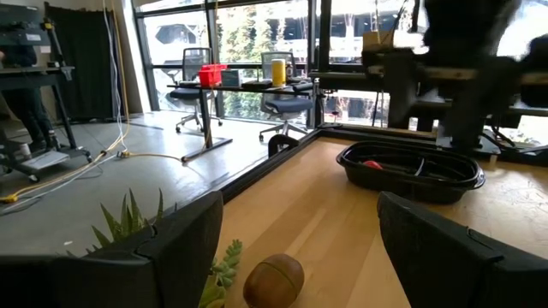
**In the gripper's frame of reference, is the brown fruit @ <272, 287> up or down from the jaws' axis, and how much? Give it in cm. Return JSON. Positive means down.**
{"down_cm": 14.5}

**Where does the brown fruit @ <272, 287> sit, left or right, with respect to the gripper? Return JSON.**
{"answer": "left"}

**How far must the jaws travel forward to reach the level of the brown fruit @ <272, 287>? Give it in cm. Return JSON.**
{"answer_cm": 10.2}

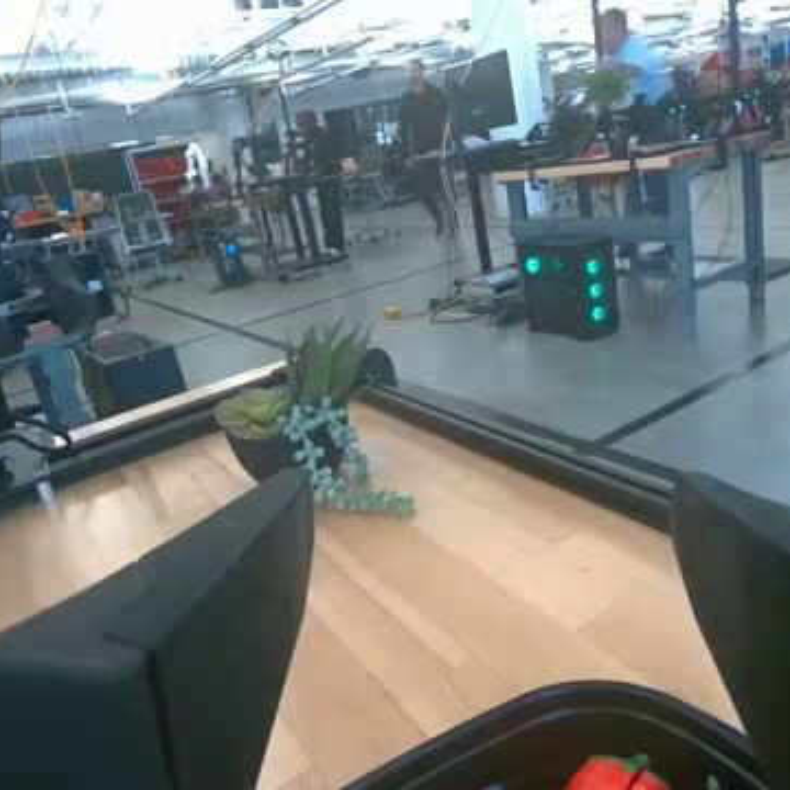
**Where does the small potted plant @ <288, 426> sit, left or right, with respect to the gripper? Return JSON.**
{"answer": "left"}

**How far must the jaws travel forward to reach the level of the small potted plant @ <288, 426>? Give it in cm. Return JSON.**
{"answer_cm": 39.9}

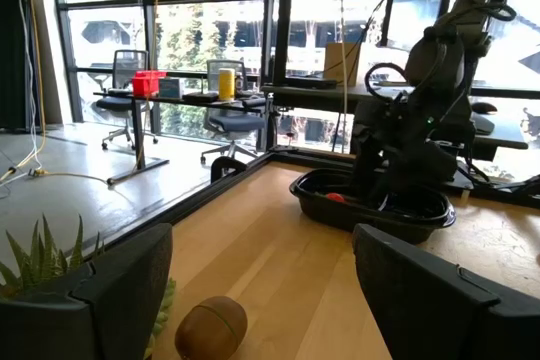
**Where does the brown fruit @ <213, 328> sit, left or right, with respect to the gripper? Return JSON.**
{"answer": "left"}

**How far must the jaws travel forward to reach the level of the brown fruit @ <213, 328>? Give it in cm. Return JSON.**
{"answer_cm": 10.6}

